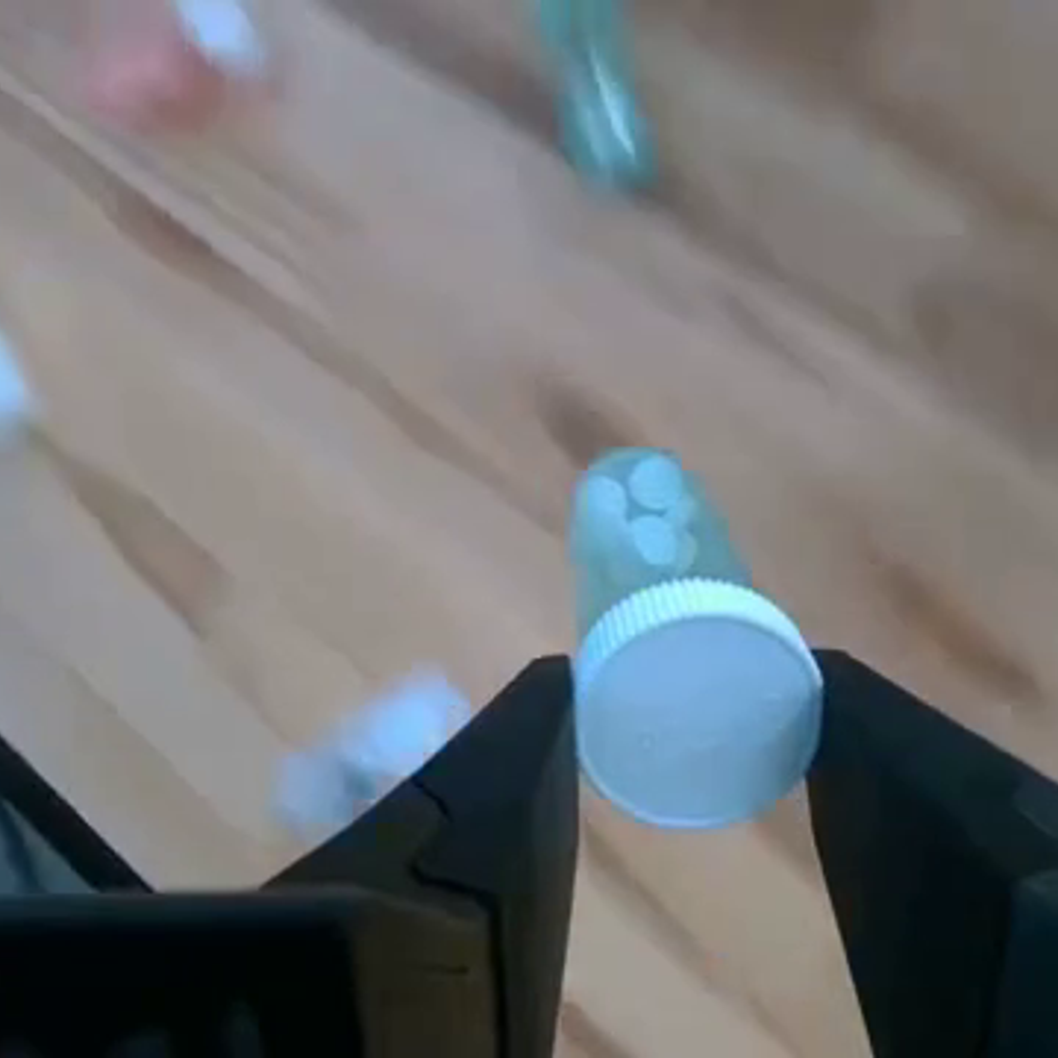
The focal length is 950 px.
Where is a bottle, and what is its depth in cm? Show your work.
Position in the image: (659, 636)
Edge pixels: (576, 640), (800, 634)
Apparent size = sqrt((800 - 576)^2 + (640 - 634)^2) = 224 px
Physical size ≈ 2.3 cm
Distance = focal length * physical size / apparent size = 950 * 2.3 / 224 = 9.8 cm
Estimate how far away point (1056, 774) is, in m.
0.25
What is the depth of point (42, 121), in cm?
35.5
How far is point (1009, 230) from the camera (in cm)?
24.4
